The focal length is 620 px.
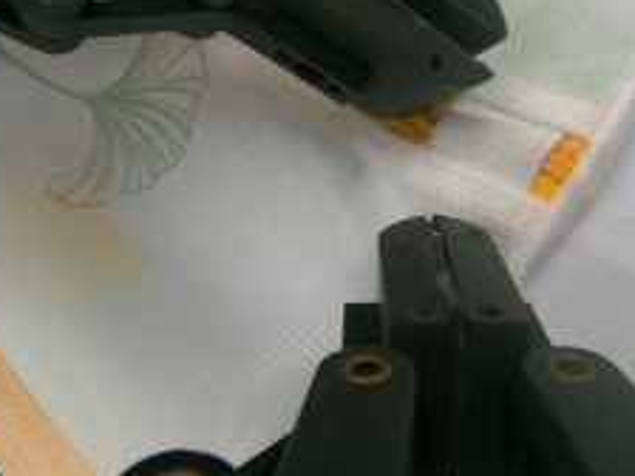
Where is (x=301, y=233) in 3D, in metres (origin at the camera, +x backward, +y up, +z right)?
(-0.122, 0.001, -0.003)

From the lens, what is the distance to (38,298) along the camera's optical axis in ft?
0.494

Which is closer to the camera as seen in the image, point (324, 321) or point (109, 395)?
point (324, 321)

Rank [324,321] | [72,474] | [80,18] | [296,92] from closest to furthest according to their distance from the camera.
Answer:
[80,18]
[324,321]
[296,92]
[72,474]

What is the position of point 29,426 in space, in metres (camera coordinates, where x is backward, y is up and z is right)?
(-0.165, -0.048, -0.073)

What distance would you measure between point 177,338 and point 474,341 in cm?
8.2

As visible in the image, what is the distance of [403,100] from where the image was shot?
106 mm

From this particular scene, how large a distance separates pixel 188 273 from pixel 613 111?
0.296 feet

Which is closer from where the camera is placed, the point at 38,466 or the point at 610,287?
the point at 610,287

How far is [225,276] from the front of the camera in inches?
5.14

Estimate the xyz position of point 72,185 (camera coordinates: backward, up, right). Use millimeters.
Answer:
(-151, 12, -57)

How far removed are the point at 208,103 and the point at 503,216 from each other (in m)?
0.075

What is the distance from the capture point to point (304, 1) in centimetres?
9.5

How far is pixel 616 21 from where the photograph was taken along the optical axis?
11.1 centimetres

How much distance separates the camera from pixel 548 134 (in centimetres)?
10.8

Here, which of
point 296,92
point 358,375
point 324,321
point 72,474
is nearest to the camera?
point 358,375

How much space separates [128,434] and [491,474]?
89 mm

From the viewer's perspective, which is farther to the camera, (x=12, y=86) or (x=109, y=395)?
(x=12, y=86)

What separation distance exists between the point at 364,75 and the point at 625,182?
0.159 feet

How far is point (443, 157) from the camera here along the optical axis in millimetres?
106

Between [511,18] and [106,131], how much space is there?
9.6cm

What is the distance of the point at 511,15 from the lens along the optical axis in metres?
0.120

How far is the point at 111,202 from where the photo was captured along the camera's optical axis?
0.145 m
